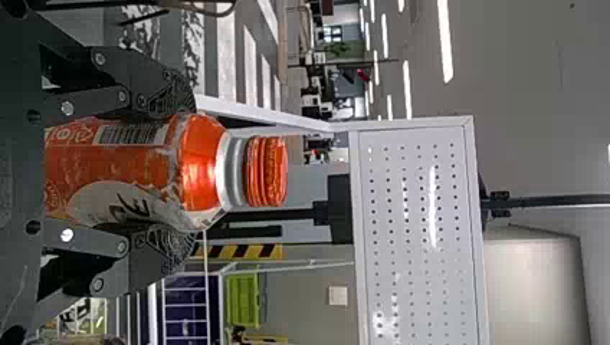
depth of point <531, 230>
~229.4 cm.
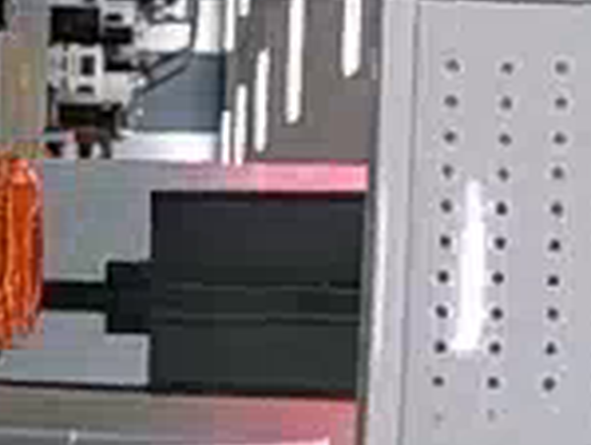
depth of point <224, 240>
~139.2 cm.
